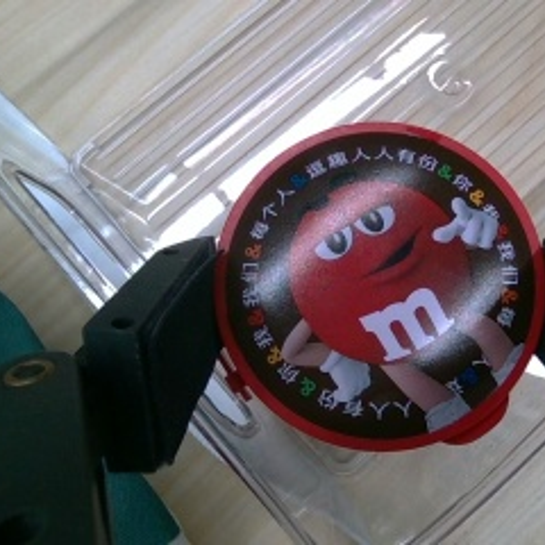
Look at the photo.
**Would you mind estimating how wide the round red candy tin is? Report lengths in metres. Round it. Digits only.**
0.06

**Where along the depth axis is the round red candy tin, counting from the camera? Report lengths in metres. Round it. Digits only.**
0.09

